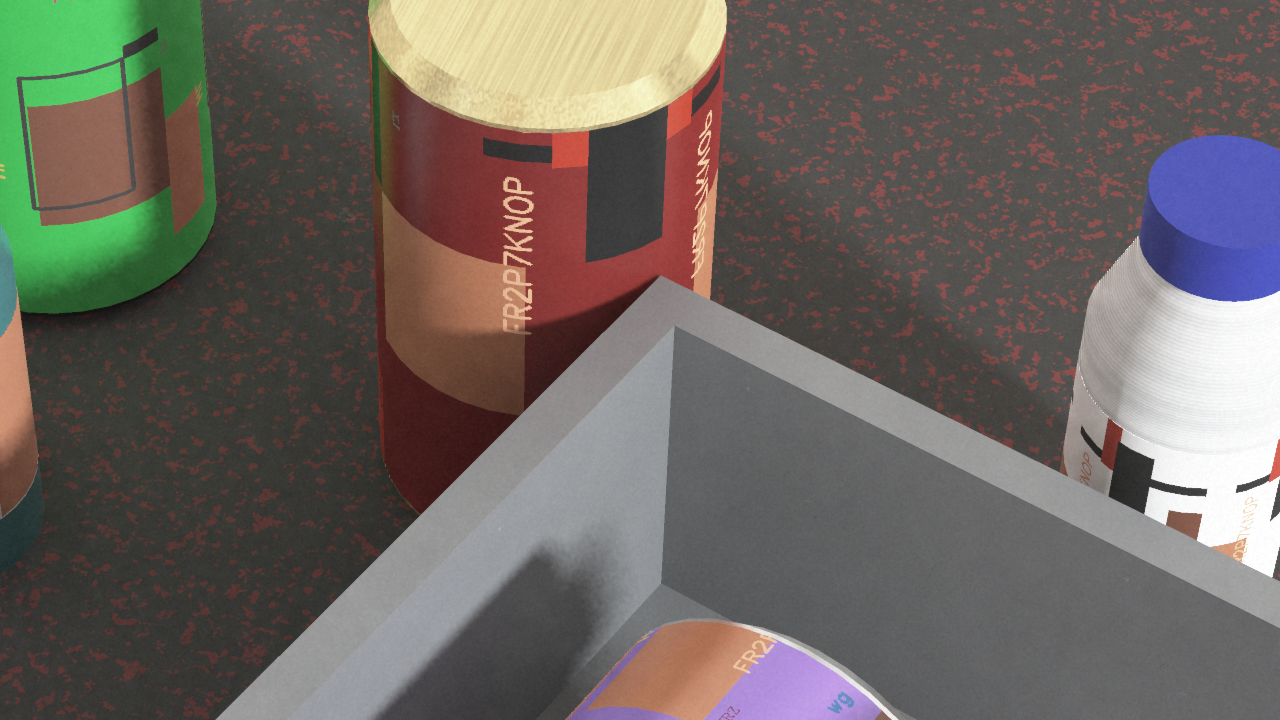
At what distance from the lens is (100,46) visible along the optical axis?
0.721 meters

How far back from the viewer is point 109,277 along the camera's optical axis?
0.764m

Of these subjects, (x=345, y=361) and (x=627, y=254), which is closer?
(x=627, y=254)

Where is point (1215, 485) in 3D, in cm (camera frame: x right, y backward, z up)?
(10.6, -66.9, -2.3)

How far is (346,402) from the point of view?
758 mm

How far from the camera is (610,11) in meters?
0.661

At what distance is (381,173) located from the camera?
67.8 centimetres

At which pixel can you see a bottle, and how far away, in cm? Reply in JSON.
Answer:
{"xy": [1190, 355], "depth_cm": 65.2}

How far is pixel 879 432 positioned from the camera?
25.73 inches

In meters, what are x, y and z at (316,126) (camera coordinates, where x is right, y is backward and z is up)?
(-0.073, -0.819, 0.053)

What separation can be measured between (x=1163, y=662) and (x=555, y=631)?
0.116m

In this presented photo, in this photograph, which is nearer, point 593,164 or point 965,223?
point 593,164

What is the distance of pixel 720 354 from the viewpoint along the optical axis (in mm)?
667

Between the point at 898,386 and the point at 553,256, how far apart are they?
0.413ft

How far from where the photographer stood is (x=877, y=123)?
82.6cm

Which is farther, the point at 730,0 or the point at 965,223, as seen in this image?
the point at 730,0

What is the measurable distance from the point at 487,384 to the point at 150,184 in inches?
4.10

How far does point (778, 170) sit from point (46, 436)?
6.95 inches
